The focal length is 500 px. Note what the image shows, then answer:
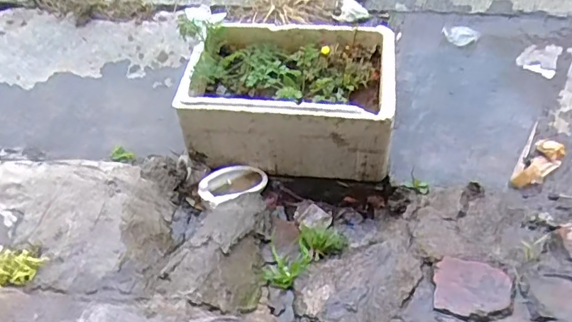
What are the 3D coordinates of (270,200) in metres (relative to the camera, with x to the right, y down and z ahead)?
(-0.030, 0.076, 0.949)

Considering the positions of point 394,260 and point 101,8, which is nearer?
point 394,260

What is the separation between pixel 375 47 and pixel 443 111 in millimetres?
226

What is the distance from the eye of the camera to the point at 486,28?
1.014 metres

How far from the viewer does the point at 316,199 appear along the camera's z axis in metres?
0.986

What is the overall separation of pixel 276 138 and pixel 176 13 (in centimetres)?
50.6

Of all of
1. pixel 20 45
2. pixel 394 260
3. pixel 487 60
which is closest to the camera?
pixel 394 260

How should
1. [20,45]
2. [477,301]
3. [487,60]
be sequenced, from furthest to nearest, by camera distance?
[20,45], [487,60], [477,301]

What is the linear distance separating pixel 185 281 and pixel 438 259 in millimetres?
373

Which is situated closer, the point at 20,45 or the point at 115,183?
the point at 115,183

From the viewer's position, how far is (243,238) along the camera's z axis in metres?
0.788

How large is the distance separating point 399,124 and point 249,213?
0.369 metres

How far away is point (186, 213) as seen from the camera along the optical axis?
0.880 m

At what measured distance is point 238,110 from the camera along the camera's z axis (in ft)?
2.795

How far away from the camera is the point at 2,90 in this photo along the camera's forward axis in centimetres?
107.2

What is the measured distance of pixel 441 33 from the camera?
106.6cm

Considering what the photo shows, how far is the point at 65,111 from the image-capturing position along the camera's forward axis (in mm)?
1054

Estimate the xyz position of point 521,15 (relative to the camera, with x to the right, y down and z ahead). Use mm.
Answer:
(462, -284, 981)

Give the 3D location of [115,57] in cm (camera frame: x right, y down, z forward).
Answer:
(-39.2, -23.6, 114.2)

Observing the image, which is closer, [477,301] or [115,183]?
[477,301]

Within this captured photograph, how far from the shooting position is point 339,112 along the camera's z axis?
0.834 m

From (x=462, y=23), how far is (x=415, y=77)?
147 mm

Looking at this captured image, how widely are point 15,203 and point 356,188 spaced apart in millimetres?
592
